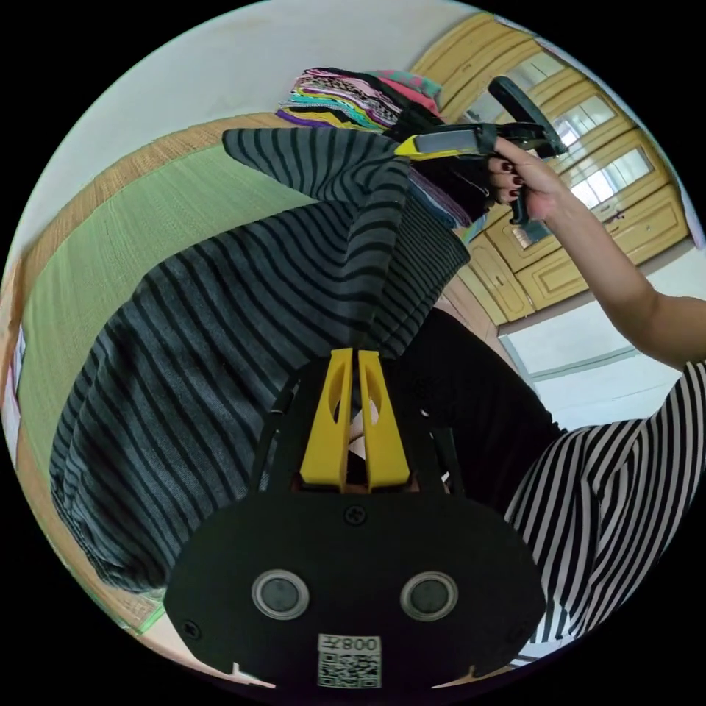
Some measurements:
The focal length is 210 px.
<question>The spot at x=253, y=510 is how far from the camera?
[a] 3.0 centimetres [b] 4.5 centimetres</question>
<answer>[b] 4.5 centimetres</answer>
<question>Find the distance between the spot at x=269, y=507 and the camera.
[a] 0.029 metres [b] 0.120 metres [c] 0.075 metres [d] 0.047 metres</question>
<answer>[d] 0.047 metres</answer>
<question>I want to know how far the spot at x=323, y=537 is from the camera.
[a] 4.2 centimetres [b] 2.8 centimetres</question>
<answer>[a] 4.2 centimetres</answer>
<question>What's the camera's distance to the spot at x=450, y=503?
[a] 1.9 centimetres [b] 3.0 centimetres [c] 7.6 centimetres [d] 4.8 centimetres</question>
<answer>[d] 4.8 centimetres</answer>
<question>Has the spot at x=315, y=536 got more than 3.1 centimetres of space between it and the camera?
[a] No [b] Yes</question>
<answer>[b] Yes</answer>
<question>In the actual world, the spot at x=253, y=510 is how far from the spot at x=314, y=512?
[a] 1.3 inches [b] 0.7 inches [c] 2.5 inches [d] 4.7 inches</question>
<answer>[b] 0.7 inches</answer>
